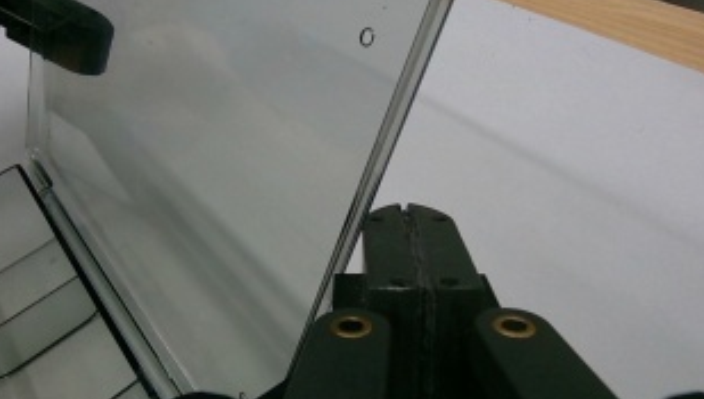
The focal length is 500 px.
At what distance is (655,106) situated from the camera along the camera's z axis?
0.820ft

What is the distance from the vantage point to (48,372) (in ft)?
0.646

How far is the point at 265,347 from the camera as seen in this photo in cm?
19.1

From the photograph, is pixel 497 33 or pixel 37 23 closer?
pixel 37 23

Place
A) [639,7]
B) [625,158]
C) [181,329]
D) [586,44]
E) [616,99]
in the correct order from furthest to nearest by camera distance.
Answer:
[639,7] → [586,44] → [616,99] → [625,158] → [181,329]

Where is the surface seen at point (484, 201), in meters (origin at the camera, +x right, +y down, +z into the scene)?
(0.060, 0.001, 0.225)

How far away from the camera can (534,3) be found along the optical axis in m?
0.364

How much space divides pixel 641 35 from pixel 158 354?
13.31 inches

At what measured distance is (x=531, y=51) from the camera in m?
0.295

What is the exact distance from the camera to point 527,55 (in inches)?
11.56

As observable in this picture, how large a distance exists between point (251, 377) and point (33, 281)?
123 mm

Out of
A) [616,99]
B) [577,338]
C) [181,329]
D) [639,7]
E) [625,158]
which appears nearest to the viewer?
[577,338]

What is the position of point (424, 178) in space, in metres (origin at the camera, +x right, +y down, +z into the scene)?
(0.035, -0.010, 0.240)

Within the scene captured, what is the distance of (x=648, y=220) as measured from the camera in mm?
206

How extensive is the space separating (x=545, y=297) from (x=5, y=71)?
1.308 ft

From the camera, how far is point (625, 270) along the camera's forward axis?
0.629 ft

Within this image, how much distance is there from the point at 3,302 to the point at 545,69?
0.300m

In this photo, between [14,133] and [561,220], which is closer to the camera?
[561,220]

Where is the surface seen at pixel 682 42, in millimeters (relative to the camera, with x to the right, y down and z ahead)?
(209, -99, 310)

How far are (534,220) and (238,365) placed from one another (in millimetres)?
137

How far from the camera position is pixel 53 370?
19.7cm

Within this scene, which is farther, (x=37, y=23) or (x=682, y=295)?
(x=37, y=23)

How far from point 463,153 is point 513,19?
0.426 feet
